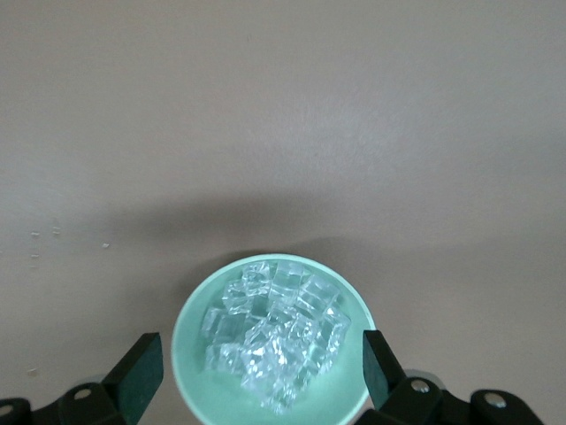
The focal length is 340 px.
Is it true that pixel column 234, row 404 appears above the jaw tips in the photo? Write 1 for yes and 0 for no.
0
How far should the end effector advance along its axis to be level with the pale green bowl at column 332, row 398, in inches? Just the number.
2.6
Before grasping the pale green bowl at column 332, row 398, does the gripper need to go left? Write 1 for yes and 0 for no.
0
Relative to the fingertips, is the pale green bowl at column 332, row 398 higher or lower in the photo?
lower
